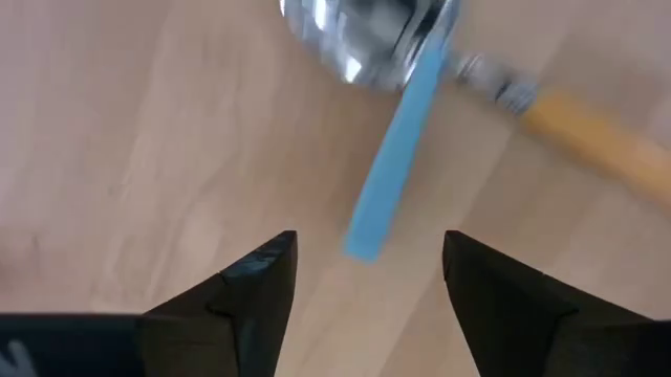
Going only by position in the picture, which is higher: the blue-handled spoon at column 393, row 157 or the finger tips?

The blue-handled spoon at column 393, row 157.

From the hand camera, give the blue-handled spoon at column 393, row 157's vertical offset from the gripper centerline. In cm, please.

2.3 centimeters up.

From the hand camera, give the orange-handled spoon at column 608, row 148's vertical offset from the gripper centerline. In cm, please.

2.6 centimeters up.

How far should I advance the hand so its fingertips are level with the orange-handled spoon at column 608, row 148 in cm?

Roughly 3.4 centimeters.

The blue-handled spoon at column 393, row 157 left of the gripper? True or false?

False.

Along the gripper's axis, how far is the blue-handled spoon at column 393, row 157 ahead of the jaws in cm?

Roughly 3.0 centimeters.

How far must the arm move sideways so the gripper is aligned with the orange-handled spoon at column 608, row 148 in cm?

9.6 centimeters to the right.

